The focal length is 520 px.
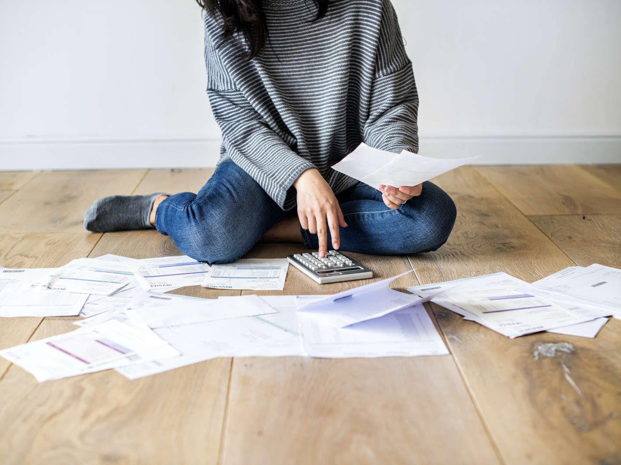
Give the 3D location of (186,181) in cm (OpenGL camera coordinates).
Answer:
(-46, 19, -192)

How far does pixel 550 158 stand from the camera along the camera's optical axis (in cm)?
218

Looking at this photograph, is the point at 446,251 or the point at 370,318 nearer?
the point at 370,318

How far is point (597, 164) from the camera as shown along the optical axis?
2.19 m

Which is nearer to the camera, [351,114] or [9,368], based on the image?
[9,368]

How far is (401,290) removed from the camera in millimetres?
1052

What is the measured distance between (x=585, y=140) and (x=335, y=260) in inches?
60.8

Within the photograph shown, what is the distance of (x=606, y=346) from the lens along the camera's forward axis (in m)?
0.85

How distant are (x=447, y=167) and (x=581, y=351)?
37cm

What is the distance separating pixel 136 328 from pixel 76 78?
4.88ft

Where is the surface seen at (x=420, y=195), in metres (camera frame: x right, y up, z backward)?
(0.25, 0.08, -1.17)

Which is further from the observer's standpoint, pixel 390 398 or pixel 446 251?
pixel 446 251

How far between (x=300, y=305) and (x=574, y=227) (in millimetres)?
923

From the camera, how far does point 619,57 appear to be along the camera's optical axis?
2.04 metres

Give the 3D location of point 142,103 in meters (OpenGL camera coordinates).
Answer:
(-0.66, 0.51, -2.03)

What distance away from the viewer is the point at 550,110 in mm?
2108

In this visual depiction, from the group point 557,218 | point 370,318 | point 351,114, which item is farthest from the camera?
point 557,218

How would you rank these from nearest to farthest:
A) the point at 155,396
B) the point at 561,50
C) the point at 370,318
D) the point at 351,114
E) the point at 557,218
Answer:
1. the point at 155,396
2. the point at 370,318
3. the point at 351,114
4. the point at 557,218
5. the point at 561,50

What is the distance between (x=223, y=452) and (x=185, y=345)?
243 mm

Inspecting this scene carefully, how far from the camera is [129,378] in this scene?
75 cm

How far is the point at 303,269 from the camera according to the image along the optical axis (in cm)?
114

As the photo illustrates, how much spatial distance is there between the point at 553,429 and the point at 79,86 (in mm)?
1979

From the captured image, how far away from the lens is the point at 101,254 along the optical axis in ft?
4.14
